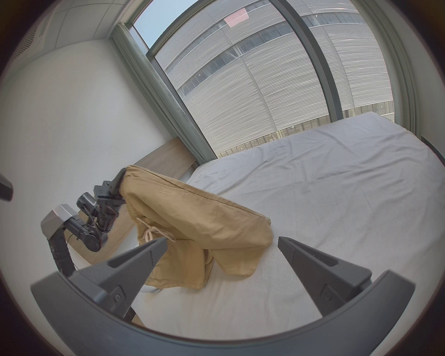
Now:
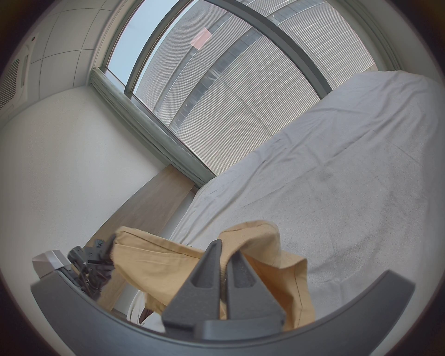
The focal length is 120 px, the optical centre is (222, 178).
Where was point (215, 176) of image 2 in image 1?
[215, 156]
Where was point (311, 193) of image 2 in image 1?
[292, 198]
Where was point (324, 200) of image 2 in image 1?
[299, 206]
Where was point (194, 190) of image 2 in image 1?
[194, 166]
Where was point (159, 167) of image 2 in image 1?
[165, 137]
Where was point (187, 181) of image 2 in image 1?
[190, 156]
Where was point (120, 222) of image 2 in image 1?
hidden
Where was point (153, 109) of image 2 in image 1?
[172, 79]
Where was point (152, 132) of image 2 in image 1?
[167, 103]
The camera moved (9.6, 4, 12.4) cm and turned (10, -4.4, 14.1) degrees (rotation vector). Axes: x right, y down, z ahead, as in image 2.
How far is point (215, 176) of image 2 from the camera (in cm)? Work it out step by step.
Same point in image 1: (215, 156)
Lens distortion: small
With the camera's turn undone = (215, 156) rotated by (-10, 4.4, -14.1) degrees = (222, 178)
Parallax in x = 222 - 215 = 7 px, too small to triangulate
Estimated depth ≈ 138.5 cm
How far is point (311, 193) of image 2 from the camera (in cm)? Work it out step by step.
Same point in image 1: (292, 198)
Lens distortion: too large to triangulate
Estimated depth ≈ 27.8 cm
